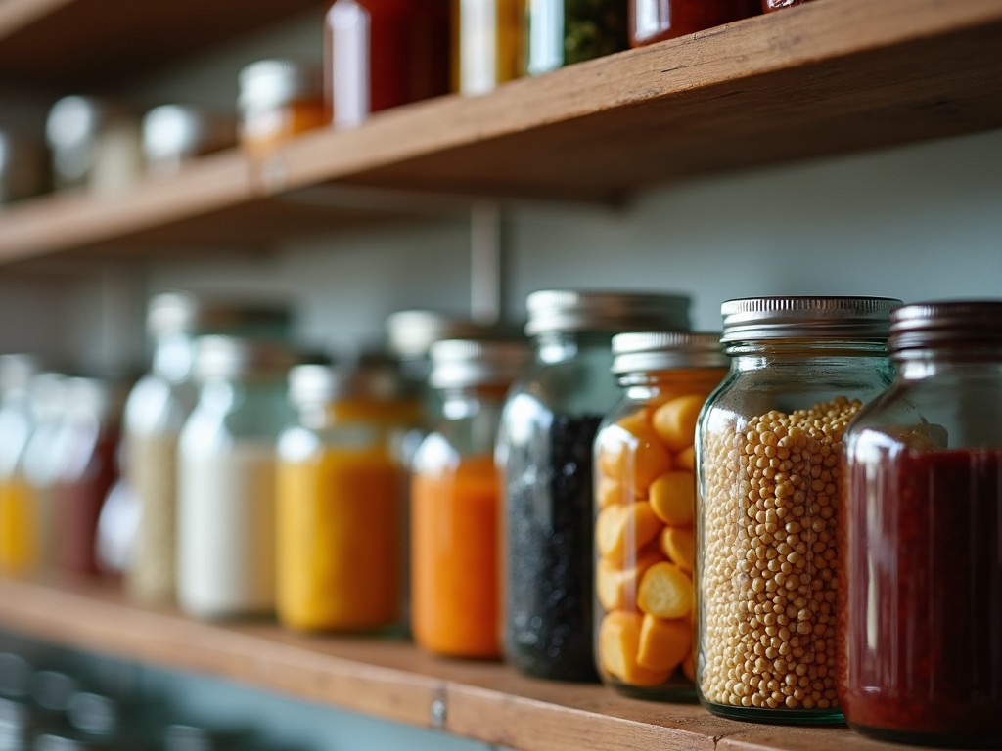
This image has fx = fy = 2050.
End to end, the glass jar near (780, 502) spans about 16.9 centimeters.
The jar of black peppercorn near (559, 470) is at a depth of 92.9 centimeters.
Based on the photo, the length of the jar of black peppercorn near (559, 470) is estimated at 17.6 centimeters.
